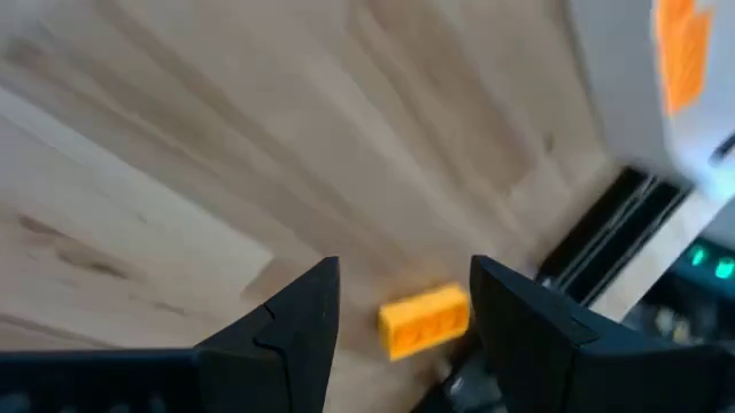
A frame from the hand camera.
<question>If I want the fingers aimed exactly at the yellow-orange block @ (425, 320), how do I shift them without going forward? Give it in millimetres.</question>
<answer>Move the gripper 26 millimeters right and 112 millimeters down.</answer>
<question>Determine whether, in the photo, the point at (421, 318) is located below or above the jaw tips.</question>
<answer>In the photo, the point at (421, 318) is below the jaw tips.</answer>
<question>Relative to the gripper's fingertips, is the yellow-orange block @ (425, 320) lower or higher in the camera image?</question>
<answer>In the camera image, the yellow-orange block @ (425, 320) appears lower than the gripper's fingertips.</answer>
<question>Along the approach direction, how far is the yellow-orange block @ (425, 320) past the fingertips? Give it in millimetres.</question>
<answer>The yellow-orange block @ (425, 320) is 122 millimeters ahead.</answer>
